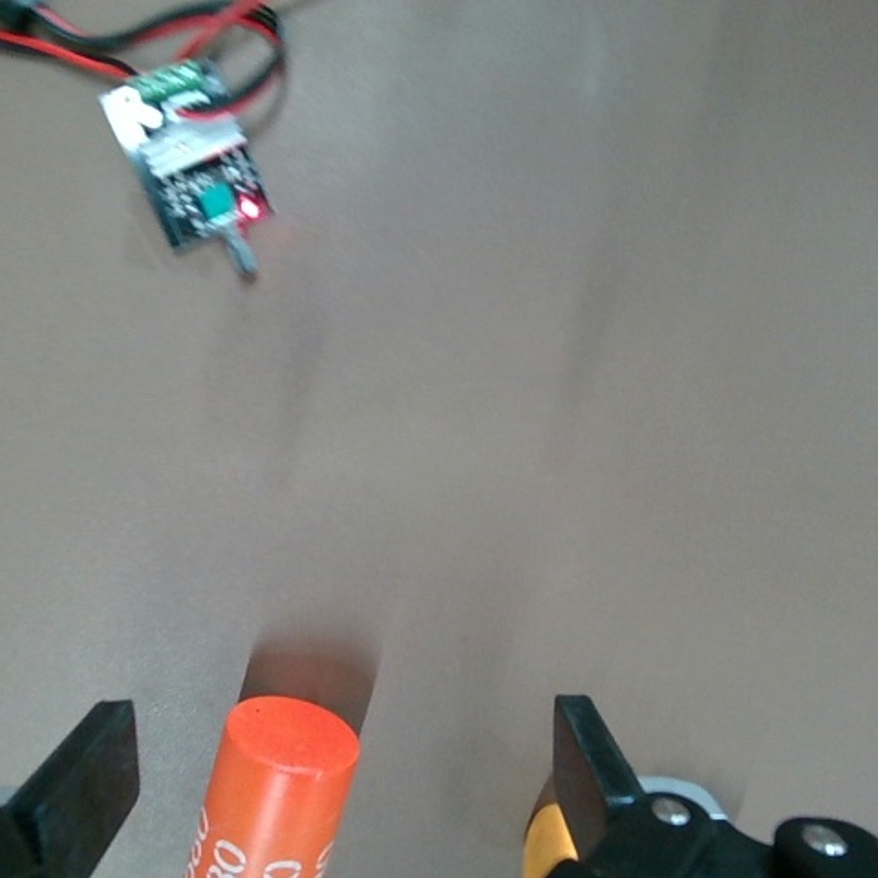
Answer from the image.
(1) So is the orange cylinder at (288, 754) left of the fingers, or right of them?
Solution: Left
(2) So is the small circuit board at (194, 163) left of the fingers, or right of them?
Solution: Left
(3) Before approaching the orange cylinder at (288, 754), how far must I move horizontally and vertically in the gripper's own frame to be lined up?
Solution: 2.3 centimeters left, 3.9 centimeters down
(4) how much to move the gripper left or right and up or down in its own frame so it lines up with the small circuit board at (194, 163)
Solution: 5.2 centimeters left, 14.6 centimeters up
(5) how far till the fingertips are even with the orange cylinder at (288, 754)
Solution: 5.4 centimeters
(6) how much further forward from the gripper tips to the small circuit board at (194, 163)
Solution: 7.0 centimeters
